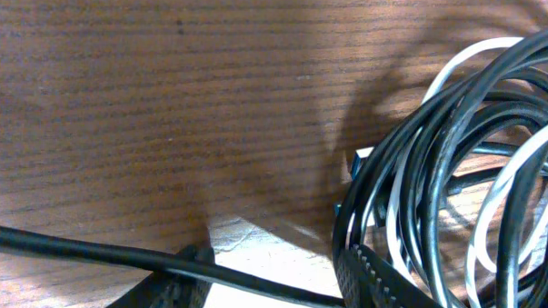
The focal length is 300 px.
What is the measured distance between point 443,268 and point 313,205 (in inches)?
2.59

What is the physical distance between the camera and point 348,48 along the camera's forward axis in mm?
96

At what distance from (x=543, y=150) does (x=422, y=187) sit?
0.04 m

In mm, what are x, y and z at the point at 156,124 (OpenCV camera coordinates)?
(-34, -8, 86)

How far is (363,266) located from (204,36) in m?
0.08

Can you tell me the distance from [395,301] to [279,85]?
66mm

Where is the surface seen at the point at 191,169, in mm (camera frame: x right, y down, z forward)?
(-26, 5, 91)

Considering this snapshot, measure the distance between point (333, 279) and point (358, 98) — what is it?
0.07m

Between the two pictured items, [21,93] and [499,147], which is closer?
[21,93]

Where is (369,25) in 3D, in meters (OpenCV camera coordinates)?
(0.031, -0.042, 0.097)

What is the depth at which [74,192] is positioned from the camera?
0.08 metres

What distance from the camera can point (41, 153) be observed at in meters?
0.08

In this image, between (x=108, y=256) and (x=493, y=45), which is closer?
(x=108, y=256)

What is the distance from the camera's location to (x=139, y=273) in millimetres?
94

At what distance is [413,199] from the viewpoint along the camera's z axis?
89 mm

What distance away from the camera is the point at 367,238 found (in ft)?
0.35

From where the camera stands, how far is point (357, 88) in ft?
0.33

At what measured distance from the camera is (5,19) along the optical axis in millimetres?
72

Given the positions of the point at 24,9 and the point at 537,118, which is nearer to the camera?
the point at 24,9

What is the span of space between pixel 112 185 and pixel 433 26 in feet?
0.39

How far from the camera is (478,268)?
0.12 metres
